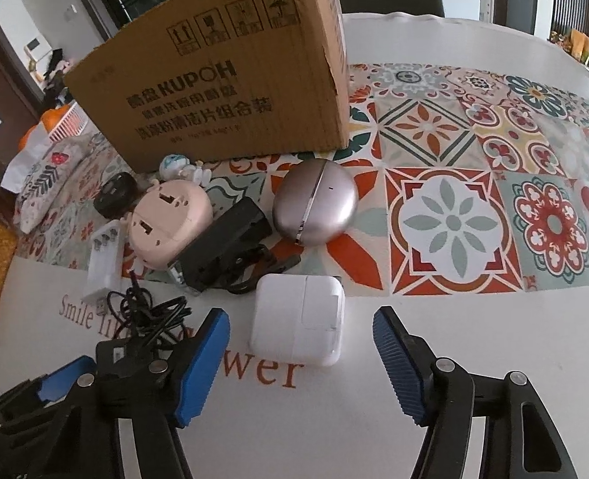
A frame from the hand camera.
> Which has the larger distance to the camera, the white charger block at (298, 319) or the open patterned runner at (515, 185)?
The open patterned runner
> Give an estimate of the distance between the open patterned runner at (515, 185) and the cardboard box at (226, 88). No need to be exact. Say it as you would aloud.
Twenty-two centimetres
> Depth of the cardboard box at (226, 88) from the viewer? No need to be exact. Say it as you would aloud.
Fifteen centimetres
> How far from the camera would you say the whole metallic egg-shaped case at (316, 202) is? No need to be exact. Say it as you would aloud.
Fifteen centimetres
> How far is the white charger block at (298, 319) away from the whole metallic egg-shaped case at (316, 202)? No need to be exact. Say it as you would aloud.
Seven centimetres
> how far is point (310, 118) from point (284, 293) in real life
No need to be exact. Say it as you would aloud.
Twelve centimetres
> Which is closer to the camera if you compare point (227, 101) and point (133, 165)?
Point (227, 101)
